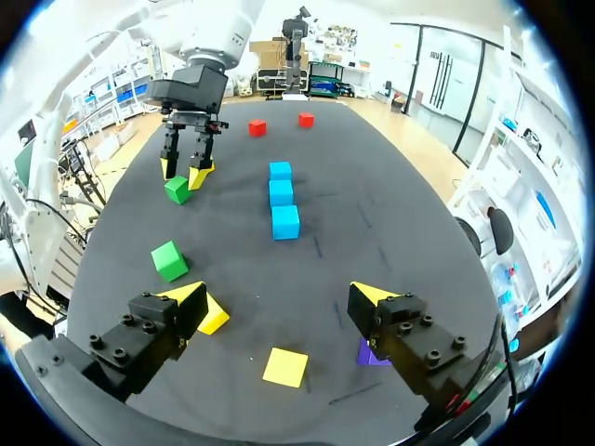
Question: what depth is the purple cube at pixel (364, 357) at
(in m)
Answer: About 0.133 meters.

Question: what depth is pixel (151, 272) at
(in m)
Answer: About 0.196 meters.

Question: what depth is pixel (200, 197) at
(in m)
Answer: About 0.287 meters.

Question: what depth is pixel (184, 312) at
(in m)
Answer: About 0.073 meters.

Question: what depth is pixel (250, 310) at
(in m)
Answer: About 0.180 meters.

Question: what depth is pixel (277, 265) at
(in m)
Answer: About 0.217 meters.

